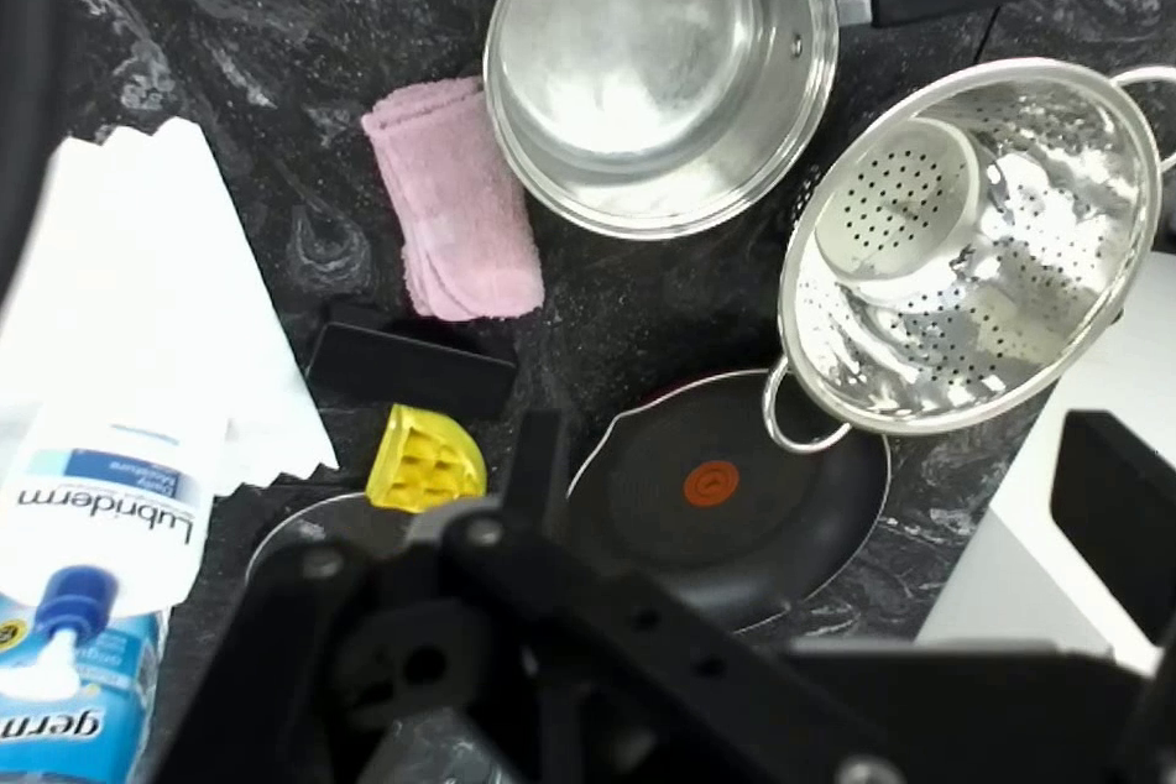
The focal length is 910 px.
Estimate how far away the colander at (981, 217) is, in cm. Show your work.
Real size ≈ 24.2 cm
Endpoints: (883, 433), (1053, 61)
Apparent size = √((1053 - 883)² + (433 - 61)²) = 409 px
Depth = focal length × real size / apparent size = 910 × 24.2 / 409 = 53.8 cm
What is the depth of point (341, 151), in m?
0.514
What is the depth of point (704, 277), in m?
0.627
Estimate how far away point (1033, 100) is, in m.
0.516
